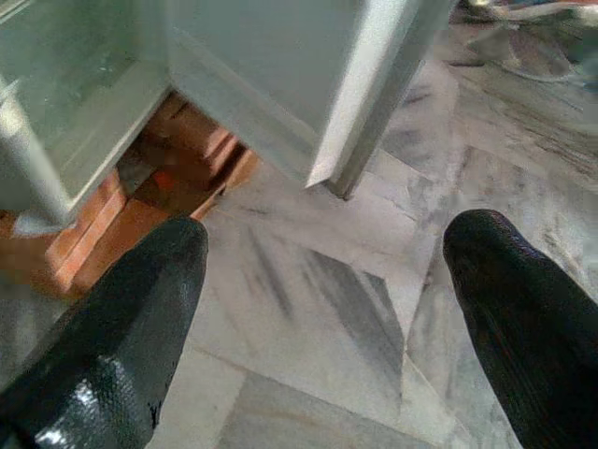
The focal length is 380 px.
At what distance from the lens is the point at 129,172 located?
3.064ft

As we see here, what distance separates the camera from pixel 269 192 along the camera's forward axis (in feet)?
3.298

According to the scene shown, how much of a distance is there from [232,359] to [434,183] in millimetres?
778

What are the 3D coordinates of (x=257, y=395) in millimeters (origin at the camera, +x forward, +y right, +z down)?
(744, -84, 345)

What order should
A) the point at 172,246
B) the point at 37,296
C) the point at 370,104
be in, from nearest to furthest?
the point at 172,246 → the point at 370,104 → the point at 37,296

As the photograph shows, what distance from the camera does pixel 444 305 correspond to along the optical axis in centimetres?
94.1

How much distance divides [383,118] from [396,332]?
0.520 metres

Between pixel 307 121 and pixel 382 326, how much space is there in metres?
0.537

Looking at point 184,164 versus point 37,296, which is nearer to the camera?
point 37,296

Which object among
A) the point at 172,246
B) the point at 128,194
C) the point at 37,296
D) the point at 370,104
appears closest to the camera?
the point at 172,246

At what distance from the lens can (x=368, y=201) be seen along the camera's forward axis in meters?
1.059

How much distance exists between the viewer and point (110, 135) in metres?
0.672

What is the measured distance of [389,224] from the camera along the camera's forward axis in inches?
40.69

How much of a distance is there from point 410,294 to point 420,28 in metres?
0.638

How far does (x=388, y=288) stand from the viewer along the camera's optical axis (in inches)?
36.63

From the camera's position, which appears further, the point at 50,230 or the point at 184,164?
the point at 184,164

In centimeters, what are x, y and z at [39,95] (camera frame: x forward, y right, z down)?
(58.2, -40.1, -19.0)

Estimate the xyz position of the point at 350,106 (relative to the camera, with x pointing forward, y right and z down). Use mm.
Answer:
(540, 72, -161)

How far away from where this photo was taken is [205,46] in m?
0.624

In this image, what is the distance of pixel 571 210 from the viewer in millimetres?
1241

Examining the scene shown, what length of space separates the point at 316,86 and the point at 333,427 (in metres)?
0.631

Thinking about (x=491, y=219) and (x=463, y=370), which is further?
(x=463, y=370)

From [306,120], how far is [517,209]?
0.921m
